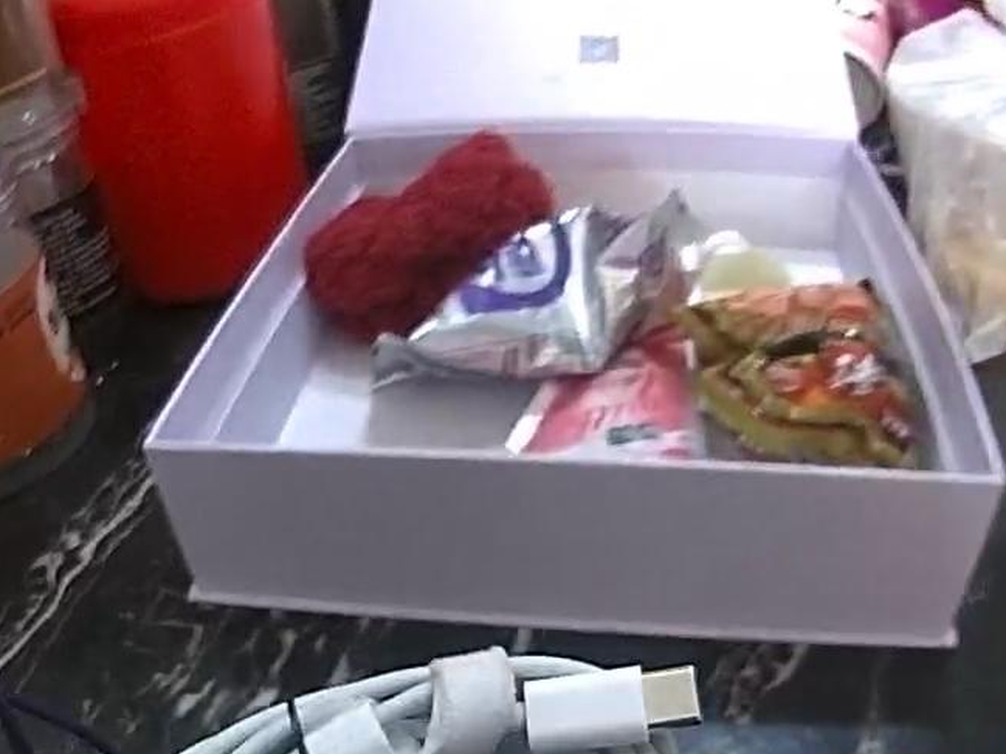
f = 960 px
The foil packet near <577, 281> has a width of 0.052 m.
From the foil packet near <577, 281> to the red canister near <189, 135> it is 0.177 m.
